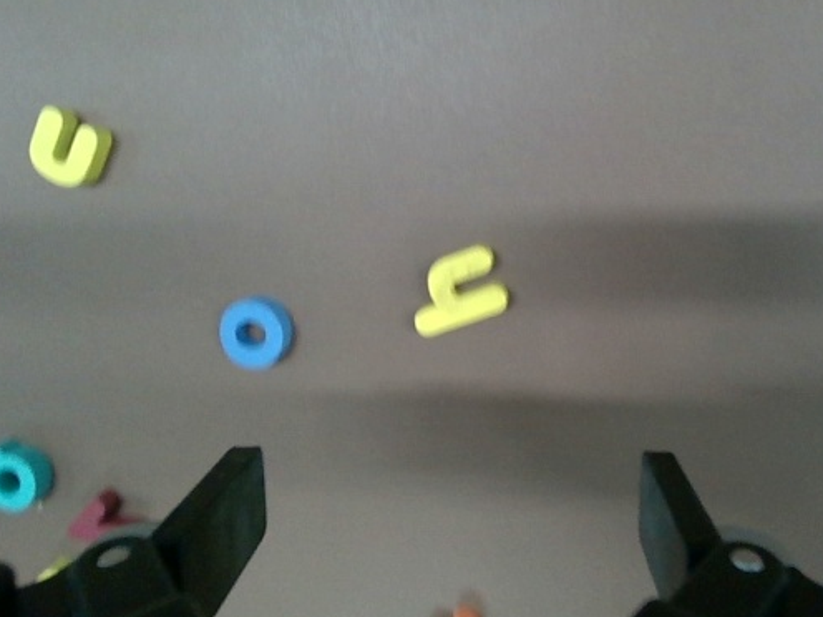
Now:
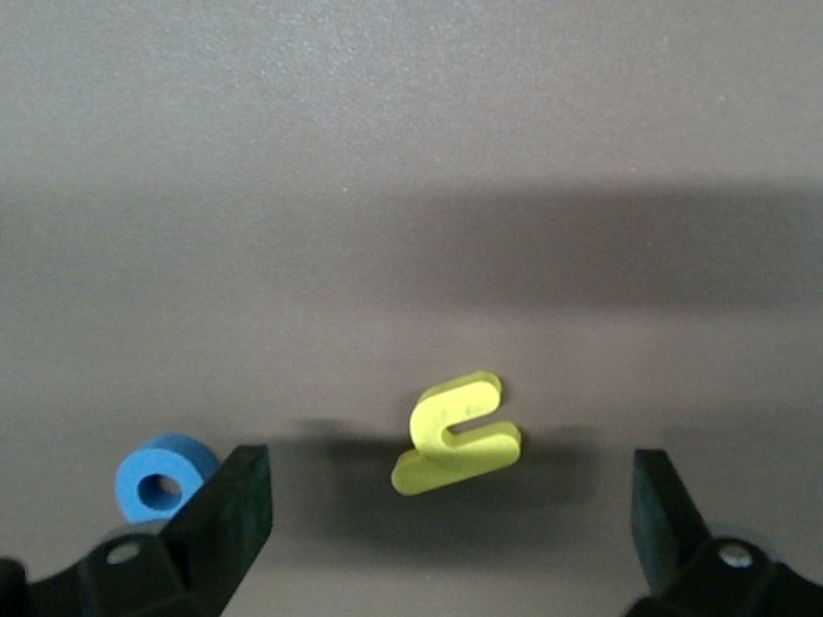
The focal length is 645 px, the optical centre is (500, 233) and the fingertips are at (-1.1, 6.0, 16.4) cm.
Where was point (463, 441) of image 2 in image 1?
[465, 297]
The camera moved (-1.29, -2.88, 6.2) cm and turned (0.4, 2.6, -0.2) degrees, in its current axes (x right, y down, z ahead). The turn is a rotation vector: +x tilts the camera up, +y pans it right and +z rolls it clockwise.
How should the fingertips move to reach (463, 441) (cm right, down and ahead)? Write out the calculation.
In image 1: (465, 297)
Lens distortion: small
Corrected for the turn = (465, 297) rotated by (-0.4, -2.6, 0.2) degrees = (435, 302)
Disparity in y = 302 - 441 = -139 px
Pixels from centre = 302 - 233 = 69 px
Depth = (focal length * move down - pixels from centre * move ahead) / disparity = (645 * (-2.88) - 69 * 6.2) / (-139) = (-1857.6 - 427.8) / (-139) = -2285.4 / (-139) = 16.4 cm
Right of the camera = (x - centre x) * depth / focal length = (463 - 500) * 16.4 / 645 = -0.9 cm
Down from the camera = (y - centre y) * depth / focal length = (441 - 233) * 16.4 / 645 = 5.3 cm
From the fingertips = (right, down, depth) - fingertips = (-0.9, 5.3, 16.4) - (-1.1, 6.0, 16.4) = (0.2, -0.7, 0.0) cm
Would closing now pinch that exact spot? yes
